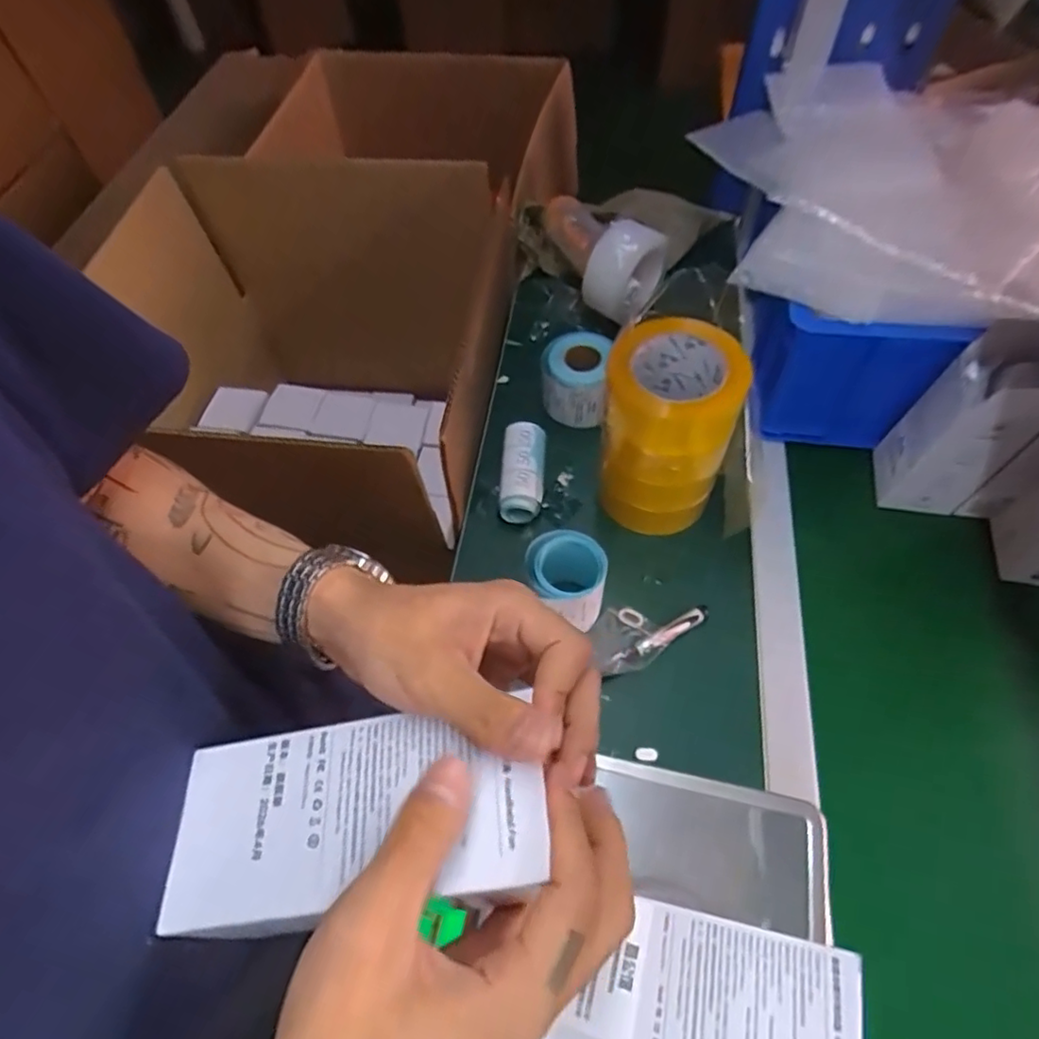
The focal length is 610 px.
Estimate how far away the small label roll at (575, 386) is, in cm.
71.0
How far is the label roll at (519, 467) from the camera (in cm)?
65.9
